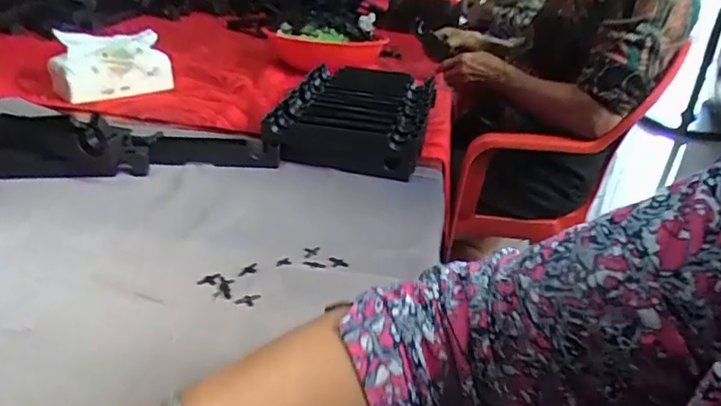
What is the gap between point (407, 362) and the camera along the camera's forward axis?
282 mm

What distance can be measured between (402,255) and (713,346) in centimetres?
36.2

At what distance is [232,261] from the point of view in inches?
20.90

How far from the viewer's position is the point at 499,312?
0.901ft

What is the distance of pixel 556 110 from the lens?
94.3cm

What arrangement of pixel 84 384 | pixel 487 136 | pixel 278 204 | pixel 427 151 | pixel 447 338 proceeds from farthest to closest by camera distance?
pixel 487 136, pixel 427 151, pixel 278 204, pixel 84 384, pixel 447 338

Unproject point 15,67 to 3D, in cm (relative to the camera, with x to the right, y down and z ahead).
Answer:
(-61.7, -24.3, 98.8)

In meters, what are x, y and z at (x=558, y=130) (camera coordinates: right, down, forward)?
(0.348, -0.127, 0.970)

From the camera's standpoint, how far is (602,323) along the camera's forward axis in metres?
0.240

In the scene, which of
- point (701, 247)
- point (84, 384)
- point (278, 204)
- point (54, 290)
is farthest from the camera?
point (278, 204)

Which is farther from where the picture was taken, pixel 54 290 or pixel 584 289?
pixel 54 290

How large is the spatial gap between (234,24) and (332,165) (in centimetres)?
84.2

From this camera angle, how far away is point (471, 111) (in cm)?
111.1

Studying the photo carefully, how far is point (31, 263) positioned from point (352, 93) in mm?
464

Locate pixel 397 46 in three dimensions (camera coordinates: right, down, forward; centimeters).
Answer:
(8.2, -34.6, 122.2)

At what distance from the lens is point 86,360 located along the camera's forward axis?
1.338 feet

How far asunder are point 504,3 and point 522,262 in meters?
1.861

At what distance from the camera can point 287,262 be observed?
0.523 meters

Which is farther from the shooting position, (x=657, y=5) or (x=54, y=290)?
(x=657, y=5)

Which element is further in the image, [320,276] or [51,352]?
[320,276]

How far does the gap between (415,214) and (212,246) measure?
257 millimetres

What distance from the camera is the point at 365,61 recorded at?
3.723ft

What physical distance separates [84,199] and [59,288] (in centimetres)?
15.7
